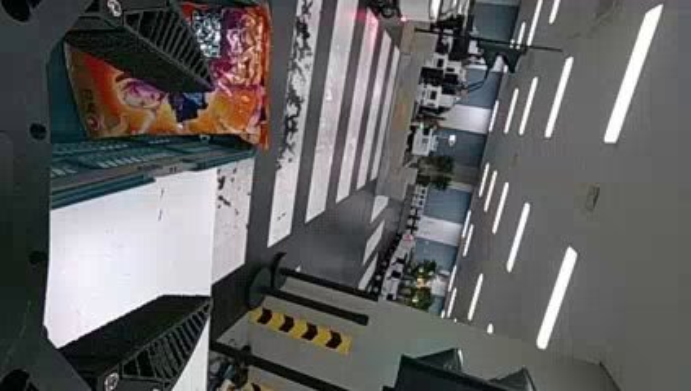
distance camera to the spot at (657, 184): 262.9 centimetres
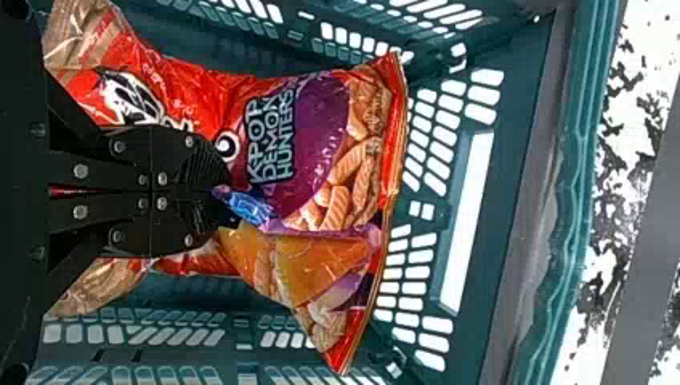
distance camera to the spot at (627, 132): 143.9 centimetres
